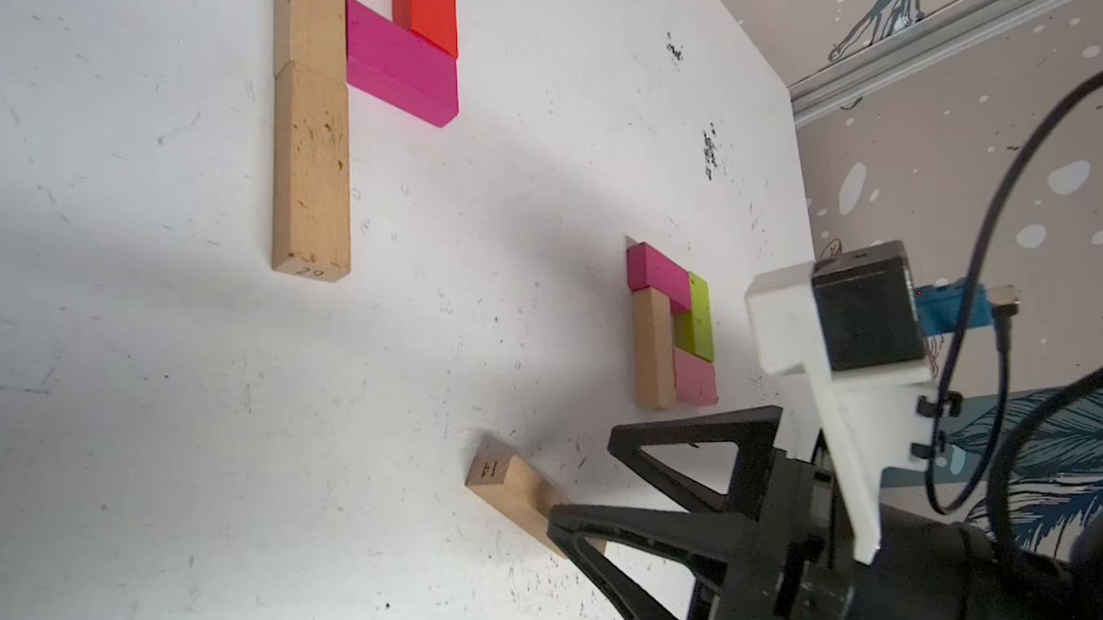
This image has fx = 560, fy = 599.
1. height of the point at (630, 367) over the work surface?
Its height is 0mm.
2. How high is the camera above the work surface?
It's 192mm up.
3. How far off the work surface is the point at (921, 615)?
It's 146mm up.
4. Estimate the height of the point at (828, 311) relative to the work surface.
Its height is 146mm.
